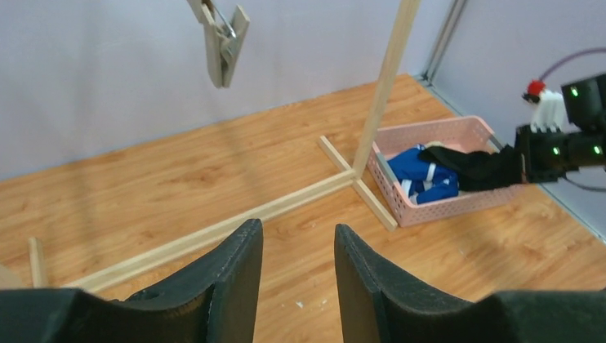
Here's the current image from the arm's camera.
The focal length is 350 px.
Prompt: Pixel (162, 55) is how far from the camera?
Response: approx. 66.9 cm

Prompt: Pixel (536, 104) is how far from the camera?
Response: approx. 57.2 cm

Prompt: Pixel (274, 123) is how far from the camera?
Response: approx. 86.4 cm

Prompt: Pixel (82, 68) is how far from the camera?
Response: approx. 61.2 cm

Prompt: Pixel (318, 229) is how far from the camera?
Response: approx. 67.8 cm

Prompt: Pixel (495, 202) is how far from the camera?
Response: approx. 73.7 cm

